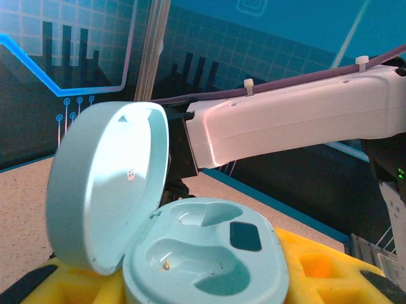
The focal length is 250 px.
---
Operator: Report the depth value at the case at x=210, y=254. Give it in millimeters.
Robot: About 66 mm
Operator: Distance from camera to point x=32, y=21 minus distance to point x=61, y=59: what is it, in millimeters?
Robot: About -79 mm
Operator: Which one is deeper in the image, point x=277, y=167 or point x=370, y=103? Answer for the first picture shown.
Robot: Point x=277, y=167
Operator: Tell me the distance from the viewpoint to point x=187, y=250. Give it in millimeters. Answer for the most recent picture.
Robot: About 67 mm
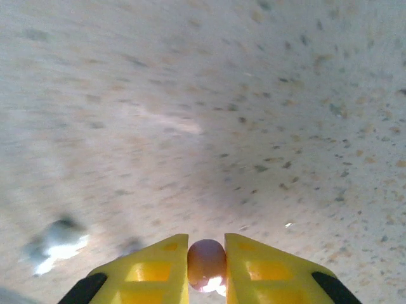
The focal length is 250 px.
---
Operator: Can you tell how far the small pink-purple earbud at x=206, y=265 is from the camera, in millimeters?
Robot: About 78 mm
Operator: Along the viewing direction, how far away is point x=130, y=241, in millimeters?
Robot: About 145 mm
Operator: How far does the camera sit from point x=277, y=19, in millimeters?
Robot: About 70 mm
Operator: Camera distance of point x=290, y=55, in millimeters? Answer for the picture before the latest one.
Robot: About 611 mm
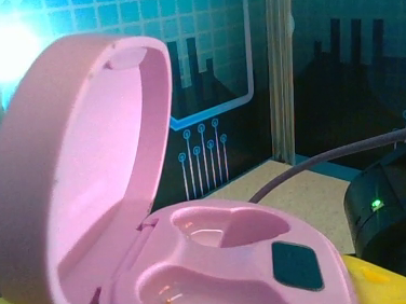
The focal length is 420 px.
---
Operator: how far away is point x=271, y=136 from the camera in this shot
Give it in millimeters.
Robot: About 951 mm
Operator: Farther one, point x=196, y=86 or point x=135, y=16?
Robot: Point x=196, y=86
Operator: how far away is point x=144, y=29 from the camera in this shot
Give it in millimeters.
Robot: About 667 mm
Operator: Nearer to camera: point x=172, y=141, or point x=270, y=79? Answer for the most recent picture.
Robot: Point x=172, y=141
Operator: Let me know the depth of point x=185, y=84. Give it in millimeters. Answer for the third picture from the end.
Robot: About 757 mm
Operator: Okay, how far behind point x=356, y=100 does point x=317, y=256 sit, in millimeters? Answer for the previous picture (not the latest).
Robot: About 37 mm
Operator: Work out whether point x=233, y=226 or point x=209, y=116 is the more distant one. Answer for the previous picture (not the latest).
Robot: Point x=233, y=226
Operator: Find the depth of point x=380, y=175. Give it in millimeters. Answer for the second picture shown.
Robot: About 85 mm
